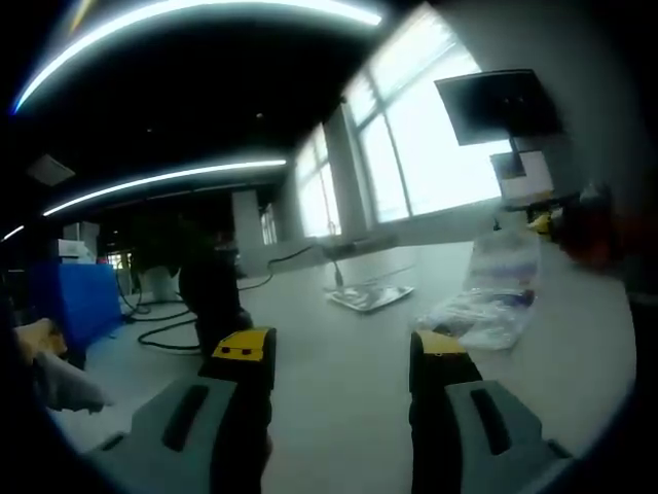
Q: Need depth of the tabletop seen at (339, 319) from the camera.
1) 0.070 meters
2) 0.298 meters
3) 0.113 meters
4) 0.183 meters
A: 2) 0.298 meters
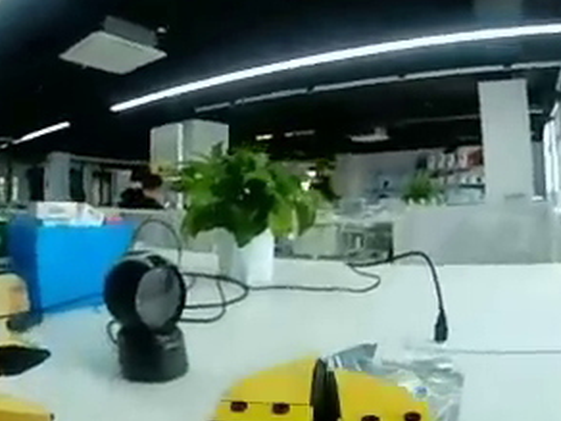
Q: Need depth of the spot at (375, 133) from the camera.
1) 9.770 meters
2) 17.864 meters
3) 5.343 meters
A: 3) 5.343 meters
